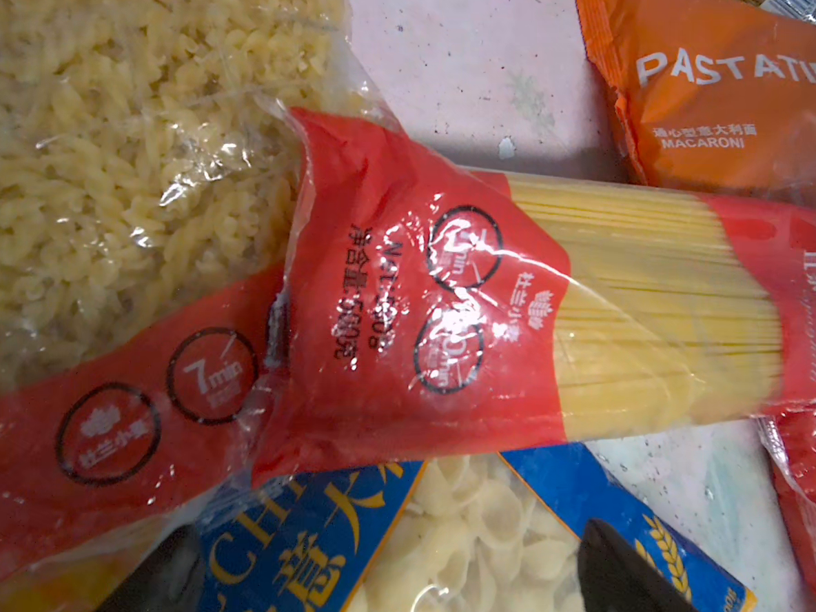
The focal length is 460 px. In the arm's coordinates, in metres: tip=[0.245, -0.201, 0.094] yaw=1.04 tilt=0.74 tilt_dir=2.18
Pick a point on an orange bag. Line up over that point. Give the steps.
Orange bag: pixel (756, 105)
Going straight down, the gripper lands at: (330, 496)
Gap right in the picture: about 0.199 m
Gap up in the picture: about 0.146 m
Picture right, in the arm's axes = (cos(yaw), sin(yaw)) = (cos(1.04), sin(1.04)) = (0.506, 0.862)
Picture up, in the arm's axes = (-sin(yaw), cos(yaw)) = (-0.862, 0.506)
Move = gap right * picture right + gap up * picture up = 0.199 * (0.506, 0.862) + 0.146 * (-0.862, 0.506) = (-0.025, 0.245) m
New position = tip + move = (0.245, -0.201) + (-0.025, 0.245) = (0.220, 0.044) m
Length of the move = sqrt((-0.025)^2 + 0.245^2) = 0.246 m
Lined up before moving (within 0.02 m)? 0.246 >= 0.02, so no
